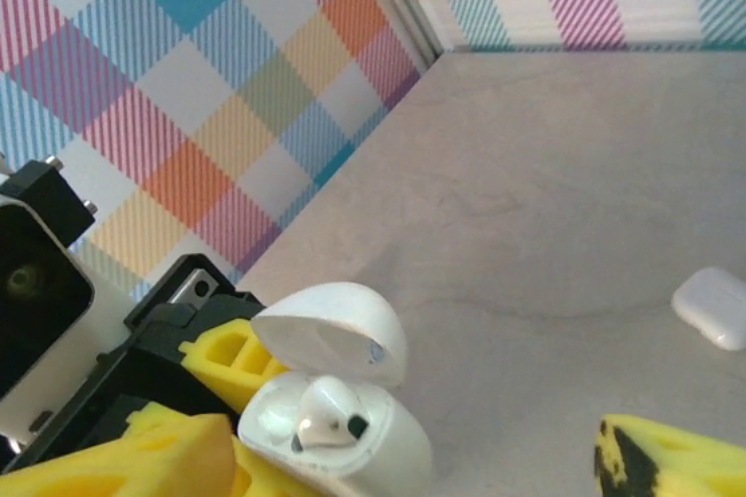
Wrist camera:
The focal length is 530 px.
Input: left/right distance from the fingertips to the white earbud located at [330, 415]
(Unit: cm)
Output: I'd say 1.6 centimetres left.
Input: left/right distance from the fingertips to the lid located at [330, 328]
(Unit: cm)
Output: I'd say 1.7 centimetres left.
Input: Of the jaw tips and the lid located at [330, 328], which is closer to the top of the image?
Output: The lid located at [330, 328] is nearer the top of the image than the jaw tips.
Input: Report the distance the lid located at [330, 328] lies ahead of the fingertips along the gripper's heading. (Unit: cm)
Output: 2.3 centimetres or so.
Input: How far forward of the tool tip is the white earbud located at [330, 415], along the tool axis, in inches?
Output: 0.4 inches along the approach axis.
